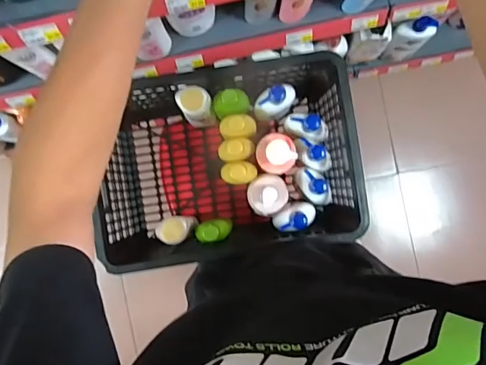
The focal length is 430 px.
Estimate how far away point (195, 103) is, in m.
0.879
